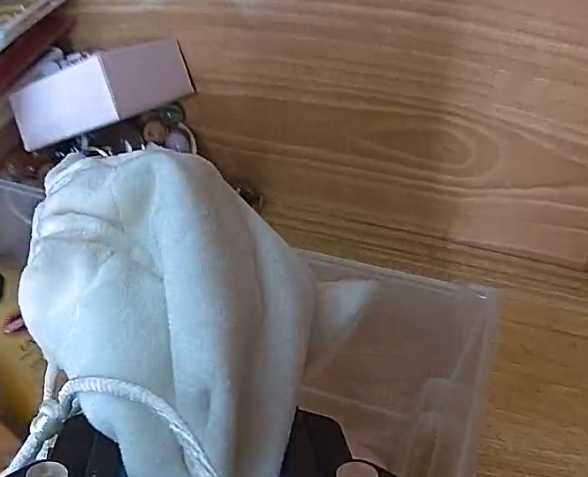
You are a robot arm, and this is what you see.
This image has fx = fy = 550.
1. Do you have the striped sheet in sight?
No
2. Find a white drawstring pouch. Give the pixel, then the depth in centimetres.
column 168, row 323, 8.9 centimeters
3. What distance separates pixel column 153, row 362 from the camera?
8.5 centimeters
4. Determine the distance from the wooden desk @ column 469, row 76 to pixel column 331, row 8.
7.6 centimeters
5. Compute the depth of the pale pink box in camera coordinates.
23.5 centimeters
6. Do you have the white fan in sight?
No
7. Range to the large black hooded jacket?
Can't see any large black hooded jacket
